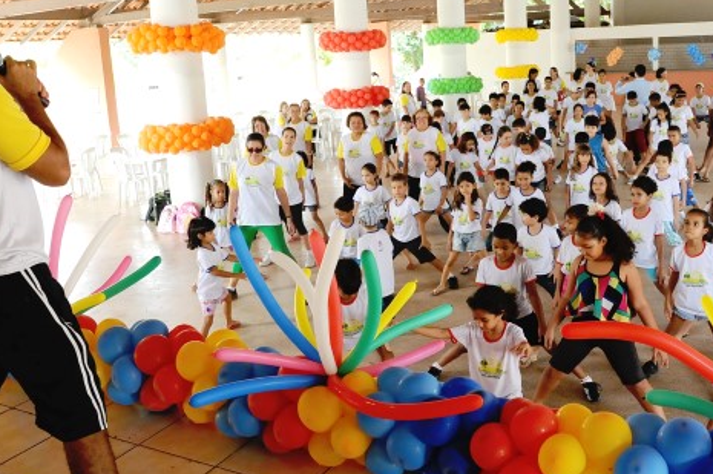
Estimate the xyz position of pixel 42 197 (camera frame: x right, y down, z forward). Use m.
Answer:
(-4.43, -0.57, 11.05)

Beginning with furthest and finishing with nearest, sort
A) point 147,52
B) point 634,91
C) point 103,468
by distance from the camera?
1. point 634,91
2. point 147,52
3. point 103,468

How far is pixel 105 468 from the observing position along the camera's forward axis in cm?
220

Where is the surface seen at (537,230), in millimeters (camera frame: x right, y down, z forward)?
(1072, -37, 4490)

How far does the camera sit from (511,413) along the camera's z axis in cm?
259

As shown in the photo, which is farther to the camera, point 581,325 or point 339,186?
point 339,186

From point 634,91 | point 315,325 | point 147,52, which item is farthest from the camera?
point 634,91

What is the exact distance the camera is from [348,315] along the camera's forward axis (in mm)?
3830

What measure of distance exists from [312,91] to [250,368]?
701 inches

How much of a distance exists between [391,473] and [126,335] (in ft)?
4.76

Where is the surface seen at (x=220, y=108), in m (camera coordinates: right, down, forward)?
(-3.51, -3.34, 19.86)

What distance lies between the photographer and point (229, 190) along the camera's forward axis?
5872 mm

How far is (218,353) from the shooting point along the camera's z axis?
279cm

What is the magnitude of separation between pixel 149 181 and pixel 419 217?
15.4 ft

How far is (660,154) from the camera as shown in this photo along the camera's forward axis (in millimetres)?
5114

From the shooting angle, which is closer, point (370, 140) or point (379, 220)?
point (379, 220)

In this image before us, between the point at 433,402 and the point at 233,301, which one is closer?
the point at 433,402

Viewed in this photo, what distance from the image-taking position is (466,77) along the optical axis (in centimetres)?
1221

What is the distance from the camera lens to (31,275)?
2176 millimetres

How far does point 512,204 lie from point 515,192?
4.7 inches

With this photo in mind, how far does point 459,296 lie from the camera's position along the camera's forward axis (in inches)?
216

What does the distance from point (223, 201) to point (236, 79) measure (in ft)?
61.6

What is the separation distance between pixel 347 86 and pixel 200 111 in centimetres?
261
